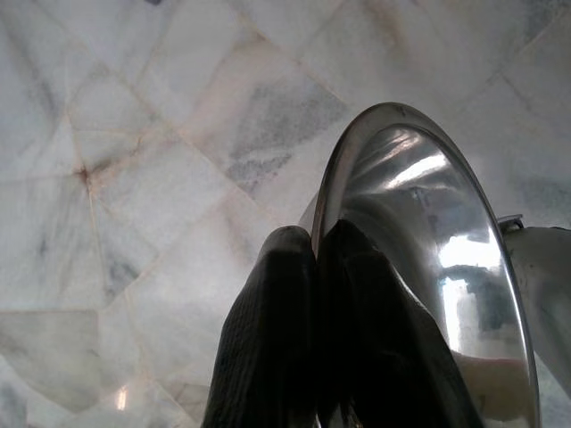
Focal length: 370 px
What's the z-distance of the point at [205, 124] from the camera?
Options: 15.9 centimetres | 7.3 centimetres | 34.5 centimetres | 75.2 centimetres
75.2 centimetres
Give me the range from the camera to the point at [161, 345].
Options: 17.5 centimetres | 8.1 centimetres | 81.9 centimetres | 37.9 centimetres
81.9 centimetres
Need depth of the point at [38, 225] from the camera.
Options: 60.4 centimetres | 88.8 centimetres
88.8 centimetres
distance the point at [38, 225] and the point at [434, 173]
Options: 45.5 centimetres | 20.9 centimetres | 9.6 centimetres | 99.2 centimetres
99.2 centimetres
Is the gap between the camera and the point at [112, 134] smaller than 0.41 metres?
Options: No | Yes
No
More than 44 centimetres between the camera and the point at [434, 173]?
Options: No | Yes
No
